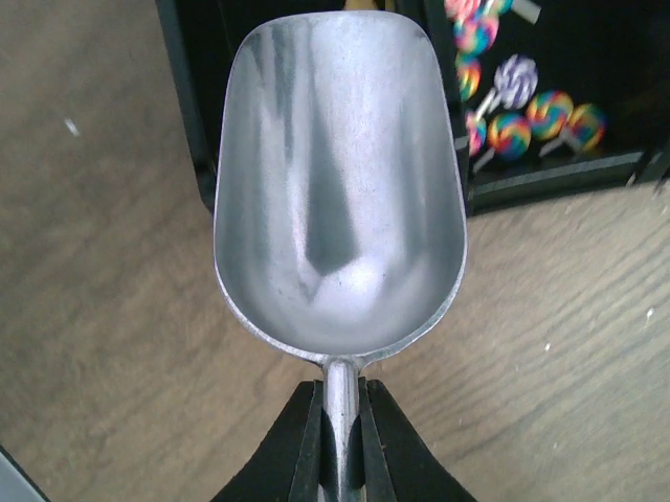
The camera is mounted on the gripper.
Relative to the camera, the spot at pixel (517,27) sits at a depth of 24.6 cm.
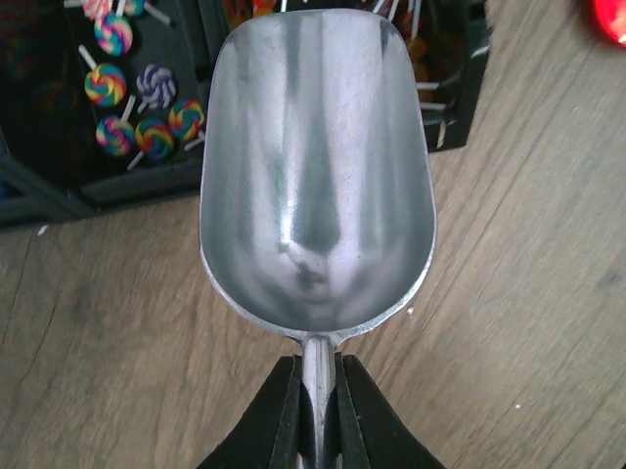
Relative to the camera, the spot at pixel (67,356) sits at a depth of 30.4 cm.
